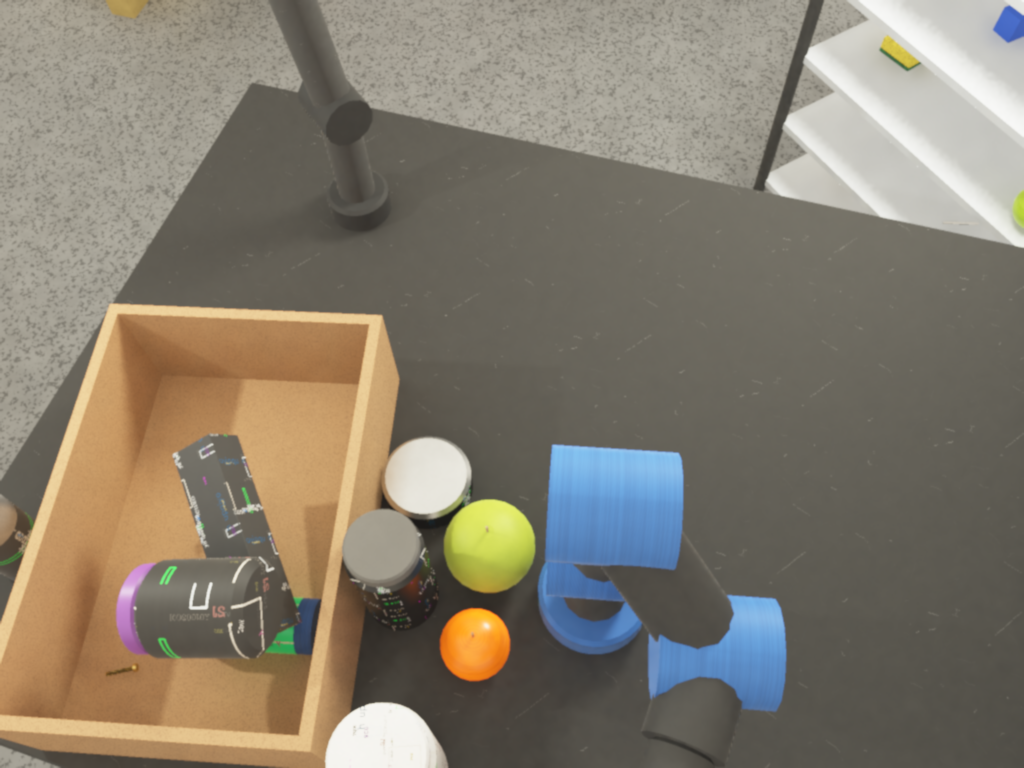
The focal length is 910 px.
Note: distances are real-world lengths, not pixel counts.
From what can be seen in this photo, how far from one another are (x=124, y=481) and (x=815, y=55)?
46.14 inches

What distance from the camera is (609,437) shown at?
0.914 m

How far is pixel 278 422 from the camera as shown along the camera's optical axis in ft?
3.048

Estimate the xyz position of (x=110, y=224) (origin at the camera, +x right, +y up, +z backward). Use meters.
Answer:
(-0.816, 0.324, -1.856)

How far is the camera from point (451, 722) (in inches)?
30.91

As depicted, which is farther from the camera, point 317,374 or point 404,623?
point 317,374

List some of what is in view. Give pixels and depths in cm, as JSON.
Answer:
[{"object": "jar", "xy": [391, 569], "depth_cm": 70.7}, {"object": "box", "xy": [230, 508], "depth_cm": 75.9}]

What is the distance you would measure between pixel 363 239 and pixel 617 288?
0.968 ft

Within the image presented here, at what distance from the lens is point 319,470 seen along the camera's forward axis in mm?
901

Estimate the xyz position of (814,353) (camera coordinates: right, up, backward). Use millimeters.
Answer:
(316, 32, -955)

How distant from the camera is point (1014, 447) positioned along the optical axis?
89.7 centimetres

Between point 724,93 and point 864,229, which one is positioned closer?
point 864,229

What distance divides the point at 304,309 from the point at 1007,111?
913 millimetres

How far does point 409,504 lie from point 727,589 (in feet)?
0.991

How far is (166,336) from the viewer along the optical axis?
88.9 centimetres

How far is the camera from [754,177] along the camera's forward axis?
1.871 m

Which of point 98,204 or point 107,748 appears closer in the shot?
point 107,748

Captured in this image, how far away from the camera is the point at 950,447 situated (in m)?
0.899
